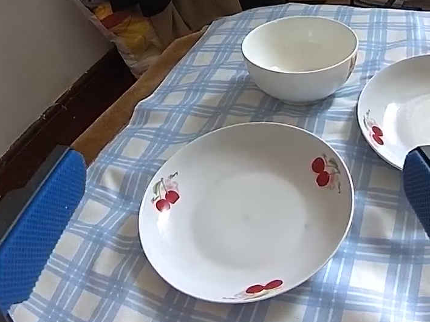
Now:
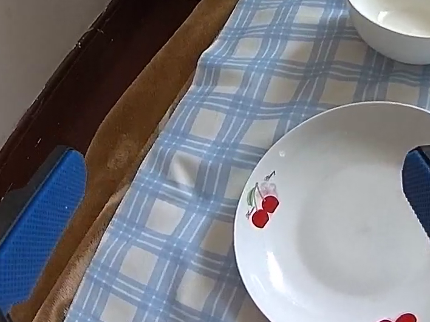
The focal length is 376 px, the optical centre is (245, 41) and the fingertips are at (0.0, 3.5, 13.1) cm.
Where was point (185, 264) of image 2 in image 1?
[103, 244]
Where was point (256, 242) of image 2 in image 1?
[158, 222]
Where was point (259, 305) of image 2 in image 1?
[156, 268]
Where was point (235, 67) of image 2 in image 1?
[161, 110]
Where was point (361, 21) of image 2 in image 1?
[253, 70]
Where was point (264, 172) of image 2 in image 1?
[168, 171]
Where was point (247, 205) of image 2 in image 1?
[152, 193]
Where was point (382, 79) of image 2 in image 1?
[270, 114]
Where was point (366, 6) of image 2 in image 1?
[263, 62]
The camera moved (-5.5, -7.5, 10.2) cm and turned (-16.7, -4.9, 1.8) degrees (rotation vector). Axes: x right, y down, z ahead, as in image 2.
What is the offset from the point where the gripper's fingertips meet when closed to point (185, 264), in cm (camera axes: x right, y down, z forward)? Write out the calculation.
Same point in image 1: (103, 244)
Lens distortion: significant, but it mostly cancels in the depth
Without the rotation = (103, 244) rotated by (16.7, 4.9, -1.8) degrees = (155, 119)
Disparity in y = 119 − 264 = -145 px
Pixels from centre = 119 − 41 = 78 px
Depth = (focal length × move down − pixels from centre × move ahead) / disparity = (376 × (-7.5) − 78 × 10.2) / (-145) = (-2820 − 795.6) / (-145) = -3615.6 / (-145) = 24.9 cm
Right of the camera ≈ -4.6 cm
Down from the camera ≈ 17.1 cm
Offset = (right, down, depth) − fingertips = (-4.6, 17.1, 24.9) − (0.0, 3.5, 13.1) = (-4.6, 13.6, 11.8) cm
Between the fingers? no
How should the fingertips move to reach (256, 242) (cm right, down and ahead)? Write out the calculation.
Same point in image 1: (158, 222)
Lens distortion: significant, but it mostly cancels in the depth
Without the rotation = (158, 222) rotated by (16.7, 4.9, -1.8) degrees = (201, 101)
Disparity in y = 101 − 242 = -141 px
Pixels from centre = 101 − 41 = 60 px
Depth = (focal length × move down − pixels from centre × move ahead) / disparity = (376 × (-7.5) − 60 × 10.2) / (-141) = (-2820 − 612) / (-141) = -3432 / (-141) = 24.3 cm
Right of the camera ≈ 0.8 cm
Down from the camera ≈ 14.5 cm
Offset = (right, down, depth) − fingertips = (0.8, 14.5, 24.3) − (0.0, 3.5, 13.1) = (0.8, 11.0, 11.2) cm
Between the fingers? no
